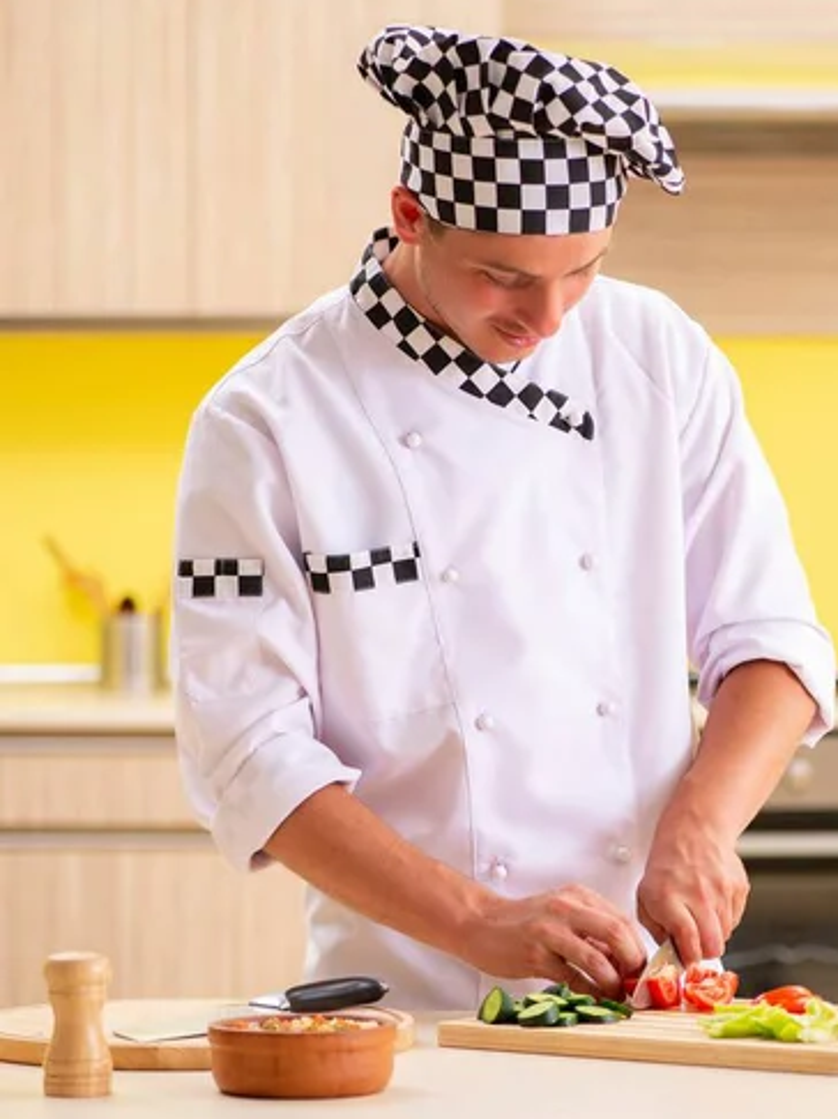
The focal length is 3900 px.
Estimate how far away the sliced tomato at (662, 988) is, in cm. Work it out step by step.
Edge pixels: (666, 967), (666, 1010)
Physical span parallel to the image plane ≈ 3.6 cm
Span in the image = 1010 - 967 = 43 px
Depth = focal length · physical span / span in the image = 3900 · 3.6 / 43 = 326.5 cm
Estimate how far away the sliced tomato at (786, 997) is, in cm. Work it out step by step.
Edge pixels: (759, 995), (806, 1010)
Physical span parallel to the image plane ≈ 4.0 cm
Span in the image = √((806 - 759)² + (1010 - 995)²) = 49 px
Depth = focal length · physical span / span in the image = 3900 · 4.0 / 49 = 318.4 cm
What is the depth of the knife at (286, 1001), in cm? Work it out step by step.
Edge pixels: (113, 1036), (385, 987)
Physical span parallel to the image plane ≈ 22.2 cm
Span in the image = √((385 - 113)² + (1036 - 987)²) = 276 px
Depth = focal length · physical span / span in the image = 3900 · 22.2 / 276 = 313.7 cm
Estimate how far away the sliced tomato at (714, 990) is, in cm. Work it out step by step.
Edge pixels: (683, 990), (737, 990)
Physical span parallel to the image plane ≈ 4.5 cm
Span in the image = 737 - 683 = 54 px
Depth = focal length · physical span / span in the image = 3900 · 4.5 / 54 = 325.0 cm
